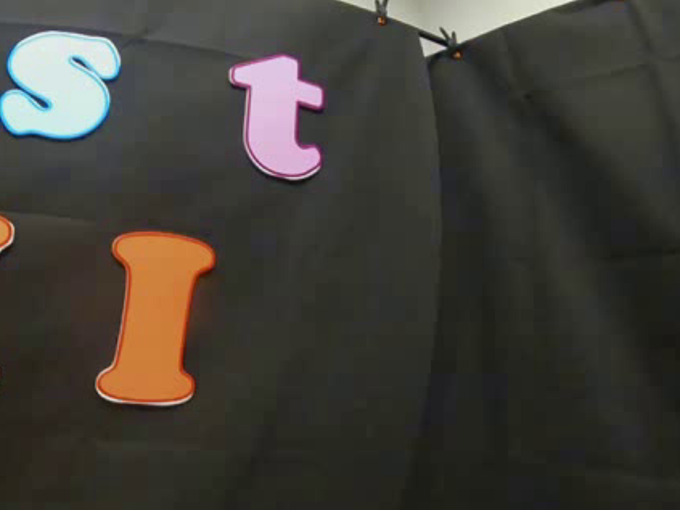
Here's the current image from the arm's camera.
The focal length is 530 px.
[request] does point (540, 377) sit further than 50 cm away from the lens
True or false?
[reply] true
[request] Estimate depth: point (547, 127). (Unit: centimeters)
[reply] The depth is 95.3 cm.
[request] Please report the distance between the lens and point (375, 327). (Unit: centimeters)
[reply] Roughly 97.2 cm from the viewpoint.
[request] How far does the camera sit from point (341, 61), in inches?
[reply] I'd estimate 41.3 in.
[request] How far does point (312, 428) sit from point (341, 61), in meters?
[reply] Roughly 0.826 m.
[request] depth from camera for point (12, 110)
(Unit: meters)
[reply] I'd estimate 0.674 m.
